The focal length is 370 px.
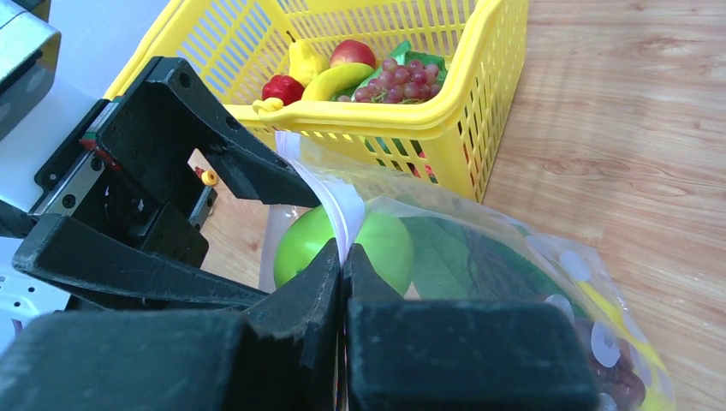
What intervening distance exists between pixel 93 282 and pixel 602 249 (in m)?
0.406

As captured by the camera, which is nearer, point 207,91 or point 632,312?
point 207,91

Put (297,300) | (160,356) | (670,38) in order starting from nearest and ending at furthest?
(160,356)
(297,300)
(670,38)

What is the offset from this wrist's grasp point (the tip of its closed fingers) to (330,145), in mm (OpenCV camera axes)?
(-18, -68, 165)

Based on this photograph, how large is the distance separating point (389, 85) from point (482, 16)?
0.194 m

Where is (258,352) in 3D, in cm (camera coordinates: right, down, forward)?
(-1.2, 1.8, 4.3)

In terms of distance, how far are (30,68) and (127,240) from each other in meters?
0.084

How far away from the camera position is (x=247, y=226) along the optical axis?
58.3 centimetres

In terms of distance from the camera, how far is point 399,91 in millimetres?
423

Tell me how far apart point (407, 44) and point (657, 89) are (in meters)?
0.294

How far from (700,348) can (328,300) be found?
36.7 centimetres

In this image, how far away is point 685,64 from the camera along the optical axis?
16.09 inches

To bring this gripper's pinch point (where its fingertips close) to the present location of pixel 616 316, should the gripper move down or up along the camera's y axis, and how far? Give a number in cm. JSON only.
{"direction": "down", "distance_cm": 7.8}

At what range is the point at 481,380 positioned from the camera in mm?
30

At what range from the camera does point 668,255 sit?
1.097 ft

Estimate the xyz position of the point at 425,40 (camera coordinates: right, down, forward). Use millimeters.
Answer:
(96, -239, 536)

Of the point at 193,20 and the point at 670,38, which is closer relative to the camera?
the point at 670,38

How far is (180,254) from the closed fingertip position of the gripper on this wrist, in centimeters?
11.0

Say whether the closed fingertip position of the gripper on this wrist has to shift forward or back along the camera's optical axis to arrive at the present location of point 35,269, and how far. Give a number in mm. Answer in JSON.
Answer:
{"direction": "back", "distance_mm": 27}

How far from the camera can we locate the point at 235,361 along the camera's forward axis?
0.037m

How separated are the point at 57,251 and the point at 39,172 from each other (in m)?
0.041

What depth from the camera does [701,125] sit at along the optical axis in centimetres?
37.3

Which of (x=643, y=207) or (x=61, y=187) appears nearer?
(x=61, y=187)

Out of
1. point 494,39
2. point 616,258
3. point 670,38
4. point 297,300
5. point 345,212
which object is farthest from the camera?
point 670,38

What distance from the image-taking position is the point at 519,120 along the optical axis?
0.465 metres

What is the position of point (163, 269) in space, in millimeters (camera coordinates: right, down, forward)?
(-85, 29, 158)

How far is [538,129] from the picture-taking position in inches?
17.63
